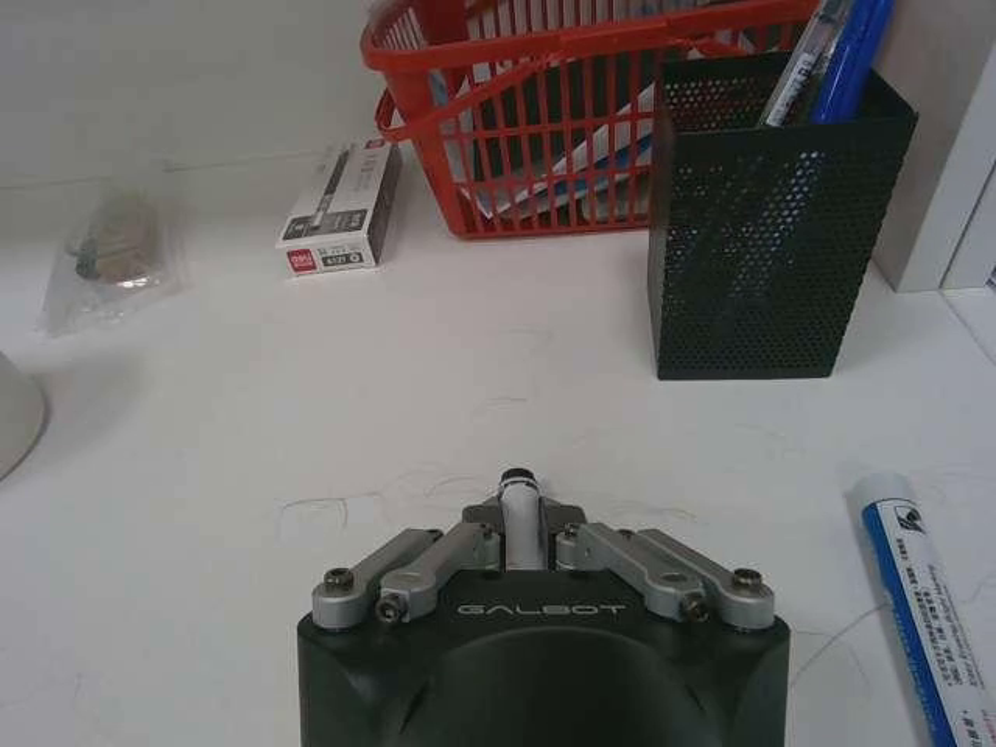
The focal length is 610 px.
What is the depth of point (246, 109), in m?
0.488
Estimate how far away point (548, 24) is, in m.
0.419
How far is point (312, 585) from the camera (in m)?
0.220
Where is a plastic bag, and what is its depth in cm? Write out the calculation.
Pixel: (115, 263)
Edge pixels: (54, 261), (170, 239)
Span in pixels = √((170 - 54)² + (261 - 239)²) = 118 px
Real span ≈ 8.0 cm
Depth = focal length · real span / span in pixels = 610 · 8.0 / 118 = 41.4 cm
